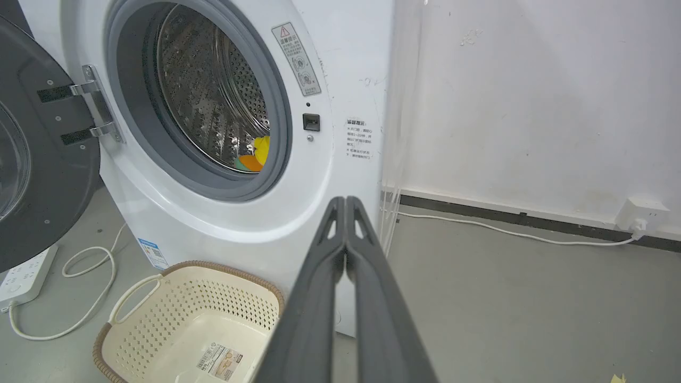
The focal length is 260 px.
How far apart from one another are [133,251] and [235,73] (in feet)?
2.185

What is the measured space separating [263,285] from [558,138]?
2.749 ft

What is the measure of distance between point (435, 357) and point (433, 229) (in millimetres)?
410

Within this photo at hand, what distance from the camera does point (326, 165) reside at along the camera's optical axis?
35.4cm

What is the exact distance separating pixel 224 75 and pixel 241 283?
448 mm

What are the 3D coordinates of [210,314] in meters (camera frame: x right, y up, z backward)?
(-0.308, -0.300, -0.613)

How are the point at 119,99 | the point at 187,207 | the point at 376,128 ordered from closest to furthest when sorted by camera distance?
the point at 376,128, the point at 119,99, the point at 187,207

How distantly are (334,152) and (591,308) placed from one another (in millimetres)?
753

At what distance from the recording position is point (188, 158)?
0.523 m

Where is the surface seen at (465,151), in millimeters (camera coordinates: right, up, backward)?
(385, 115, -790)

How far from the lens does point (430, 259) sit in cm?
75.1

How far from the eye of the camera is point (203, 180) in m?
0.494

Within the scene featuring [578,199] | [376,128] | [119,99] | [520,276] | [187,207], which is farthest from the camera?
[578,199]

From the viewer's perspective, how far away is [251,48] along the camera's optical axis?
0.307m

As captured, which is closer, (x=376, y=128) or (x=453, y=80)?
(x=376, y=128)

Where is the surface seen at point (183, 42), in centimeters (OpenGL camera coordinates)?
(-29.2, 27.7, -47.7)

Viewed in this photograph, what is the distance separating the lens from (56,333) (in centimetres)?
58.1

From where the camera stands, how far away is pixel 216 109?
1.899 ft

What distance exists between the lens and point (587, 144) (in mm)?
673

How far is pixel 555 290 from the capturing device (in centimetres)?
64.5

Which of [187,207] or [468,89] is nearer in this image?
[187,207]

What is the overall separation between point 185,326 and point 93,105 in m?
0.500

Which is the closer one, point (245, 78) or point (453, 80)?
point (245, 78)
